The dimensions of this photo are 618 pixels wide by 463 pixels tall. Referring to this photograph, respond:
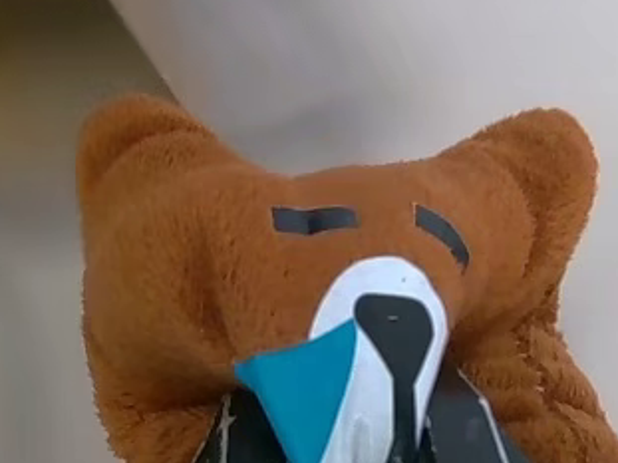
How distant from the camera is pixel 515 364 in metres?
0.103

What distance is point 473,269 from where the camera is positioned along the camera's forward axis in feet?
0.299

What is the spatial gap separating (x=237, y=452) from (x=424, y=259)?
2.7 cm

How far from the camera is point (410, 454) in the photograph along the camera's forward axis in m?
0.070

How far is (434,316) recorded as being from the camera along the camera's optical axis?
78mm

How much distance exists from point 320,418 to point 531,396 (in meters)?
0.040

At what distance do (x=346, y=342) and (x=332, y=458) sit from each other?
11mm

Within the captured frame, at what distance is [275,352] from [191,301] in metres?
0.012

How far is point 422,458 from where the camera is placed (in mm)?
72

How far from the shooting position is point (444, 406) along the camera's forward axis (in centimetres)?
8.0

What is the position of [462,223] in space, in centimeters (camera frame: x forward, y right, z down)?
(9.2, 1.7, -0.1)

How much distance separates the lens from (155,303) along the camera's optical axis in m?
0.081

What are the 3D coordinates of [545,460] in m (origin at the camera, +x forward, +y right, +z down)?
(0.092, 0.028, 0.027)

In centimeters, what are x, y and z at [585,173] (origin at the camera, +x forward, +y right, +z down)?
(11.2, 3.8, -0.8)

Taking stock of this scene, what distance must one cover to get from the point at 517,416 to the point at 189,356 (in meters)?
0.043

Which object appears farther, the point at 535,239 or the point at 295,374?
the point at 535,239

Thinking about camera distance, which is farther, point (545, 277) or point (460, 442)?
point (545, 277)

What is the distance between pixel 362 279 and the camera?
78 mm

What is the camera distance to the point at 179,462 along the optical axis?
8.3cm
